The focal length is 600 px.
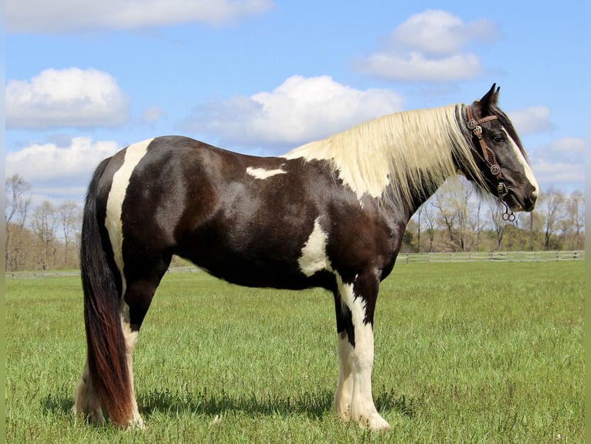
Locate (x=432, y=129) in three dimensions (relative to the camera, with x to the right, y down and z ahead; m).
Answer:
(1.29, -0.87, 5.65)

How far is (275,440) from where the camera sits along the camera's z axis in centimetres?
479

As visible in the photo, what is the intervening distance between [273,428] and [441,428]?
1.44 m

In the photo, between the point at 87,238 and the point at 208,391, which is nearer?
the point at 87,238

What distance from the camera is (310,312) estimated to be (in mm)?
14086

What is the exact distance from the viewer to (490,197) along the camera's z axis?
577 cm

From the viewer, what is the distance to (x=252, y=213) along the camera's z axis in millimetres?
5187

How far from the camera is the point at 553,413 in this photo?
5724 mm

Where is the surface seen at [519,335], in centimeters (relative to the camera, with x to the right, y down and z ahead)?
(375, 189, 1003)

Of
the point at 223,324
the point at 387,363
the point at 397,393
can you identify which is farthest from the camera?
the point at 223,324

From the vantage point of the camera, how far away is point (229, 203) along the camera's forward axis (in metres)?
5.18

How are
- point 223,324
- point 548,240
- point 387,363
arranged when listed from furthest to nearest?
point 548,240, point 223,324, point 387,363

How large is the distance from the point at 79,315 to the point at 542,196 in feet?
38.2

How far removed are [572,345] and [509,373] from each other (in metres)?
2.34

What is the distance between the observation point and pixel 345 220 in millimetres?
5274

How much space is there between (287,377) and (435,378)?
173 cm

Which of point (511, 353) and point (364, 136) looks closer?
point (364, 136)

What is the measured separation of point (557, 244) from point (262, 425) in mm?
81347

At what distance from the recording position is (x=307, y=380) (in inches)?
270

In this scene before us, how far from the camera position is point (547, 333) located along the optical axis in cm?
1015

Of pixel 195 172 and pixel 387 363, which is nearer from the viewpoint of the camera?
pixel 195 172

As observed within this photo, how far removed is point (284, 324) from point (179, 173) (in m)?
7.23

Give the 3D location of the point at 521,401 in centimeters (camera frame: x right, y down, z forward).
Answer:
(229, 182, 608)
